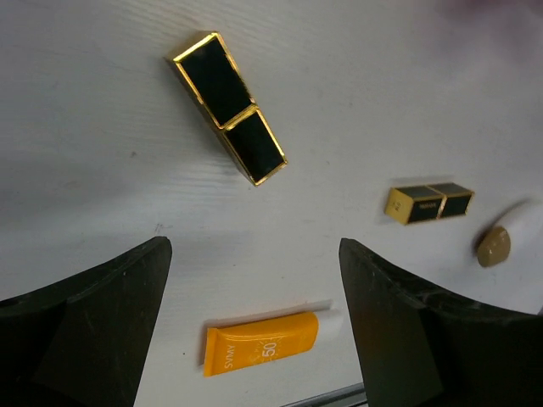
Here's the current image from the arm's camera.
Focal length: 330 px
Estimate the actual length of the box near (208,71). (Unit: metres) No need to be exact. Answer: It comes to about 0.07 m.
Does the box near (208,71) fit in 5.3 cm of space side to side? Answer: Yes.
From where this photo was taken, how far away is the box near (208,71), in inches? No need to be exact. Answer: Close to 6 in.
